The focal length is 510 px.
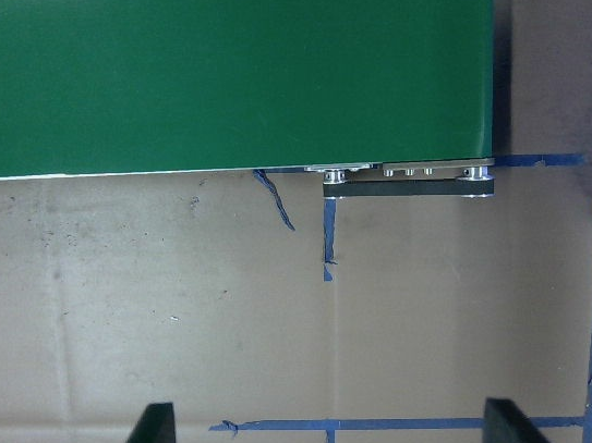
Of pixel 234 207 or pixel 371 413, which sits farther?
pixel 371 413

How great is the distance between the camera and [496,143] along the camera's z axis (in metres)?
0.43

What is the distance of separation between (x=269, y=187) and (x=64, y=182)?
0.18 metres

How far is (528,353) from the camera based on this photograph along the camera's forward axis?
0.46m

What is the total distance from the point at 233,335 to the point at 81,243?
15.8 cm

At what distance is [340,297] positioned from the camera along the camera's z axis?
0.45 m

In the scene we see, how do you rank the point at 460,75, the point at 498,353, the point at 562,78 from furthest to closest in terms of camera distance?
1. the point at 498,353
2. the point at 562,78
3. the point at 460,75

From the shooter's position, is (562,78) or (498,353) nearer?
(562,78)

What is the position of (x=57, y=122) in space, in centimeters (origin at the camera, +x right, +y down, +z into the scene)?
(-17.0, -7.1, 35.9)

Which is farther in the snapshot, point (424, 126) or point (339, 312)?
point (339, 312)

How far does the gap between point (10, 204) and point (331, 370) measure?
0.32 metres

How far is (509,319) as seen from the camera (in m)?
0.45

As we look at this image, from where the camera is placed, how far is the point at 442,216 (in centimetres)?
43.7

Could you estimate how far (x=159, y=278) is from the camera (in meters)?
0.45

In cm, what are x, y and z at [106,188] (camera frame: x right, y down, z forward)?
(-16.4, -2.8, 43.5)

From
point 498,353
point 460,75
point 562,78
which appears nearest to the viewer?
point 460,75

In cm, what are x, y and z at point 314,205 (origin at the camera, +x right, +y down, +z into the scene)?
(1.6, -1.4, 43.6)

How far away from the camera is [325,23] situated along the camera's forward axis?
1.147 ft

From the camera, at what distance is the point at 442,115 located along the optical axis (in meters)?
0.36

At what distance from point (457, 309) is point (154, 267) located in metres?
0.27

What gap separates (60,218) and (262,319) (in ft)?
0.65

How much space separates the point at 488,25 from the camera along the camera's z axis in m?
0.35

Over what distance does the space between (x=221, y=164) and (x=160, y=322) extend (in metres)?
0.18
